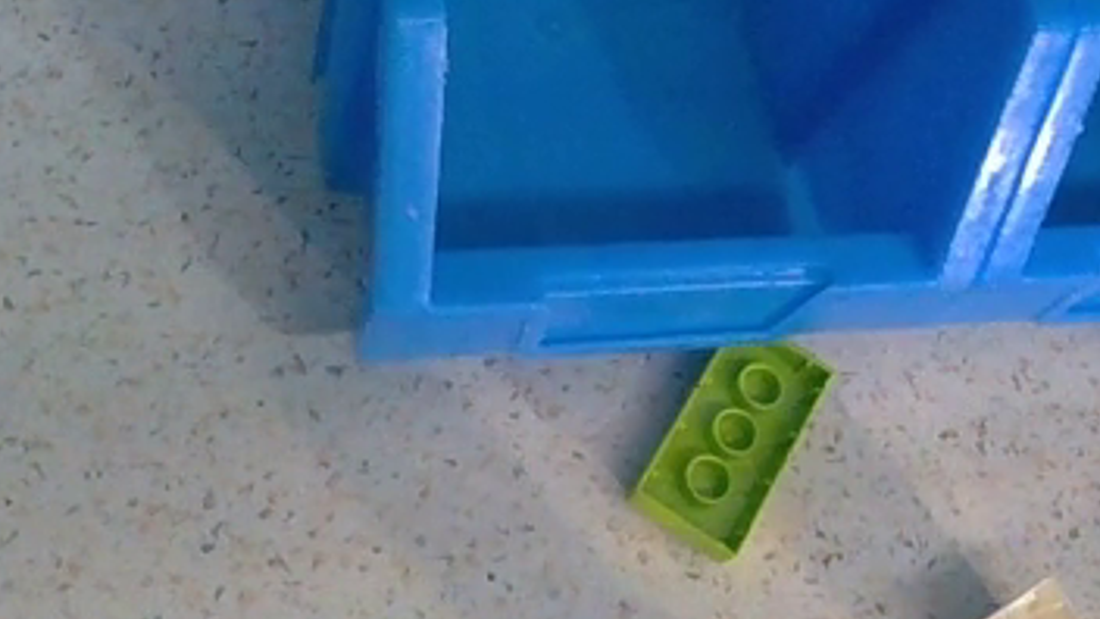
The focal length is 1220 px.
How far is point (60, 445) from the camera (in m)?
0.29
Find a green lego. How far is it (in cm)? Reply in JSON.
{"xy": [707, 483], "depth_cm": 32.0}
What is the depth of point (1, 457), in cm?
29.0
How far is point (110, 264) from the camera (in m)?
0.31
